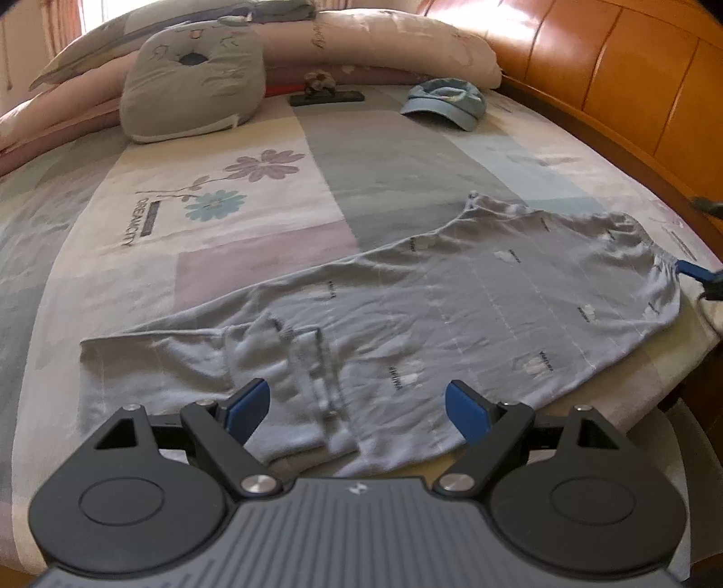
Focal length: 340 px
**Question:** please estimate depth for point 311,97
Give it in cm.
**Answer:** Somewhere near 62.3 cm.

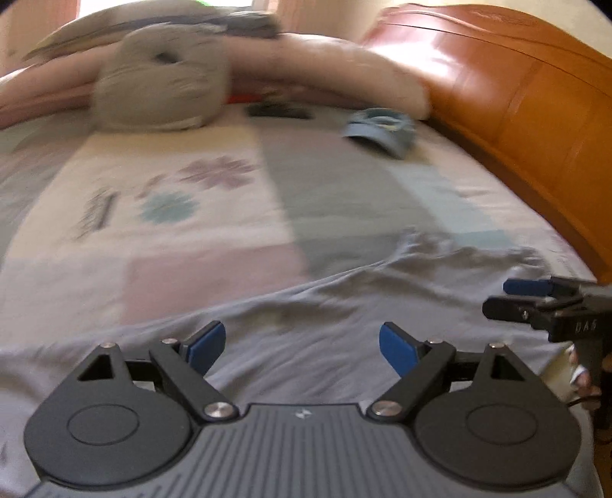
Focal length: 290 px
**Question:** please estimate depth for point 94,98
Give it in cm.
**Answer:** Somewhere near 41.2 cm.

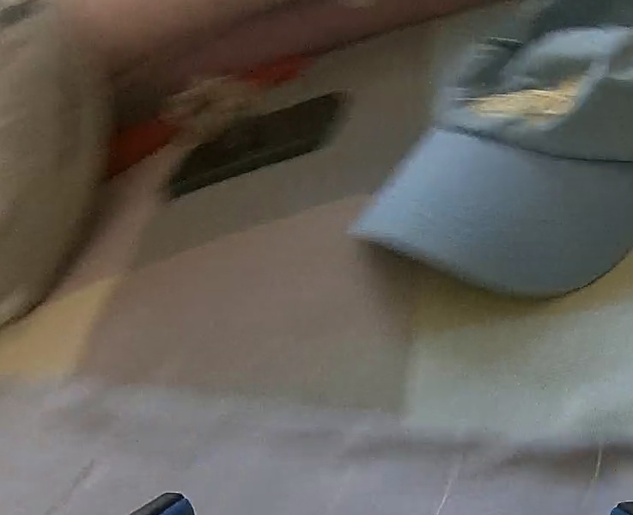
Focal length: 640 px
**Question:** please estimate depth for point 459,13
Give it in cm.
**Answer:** Somewhere near 52.8 cm.

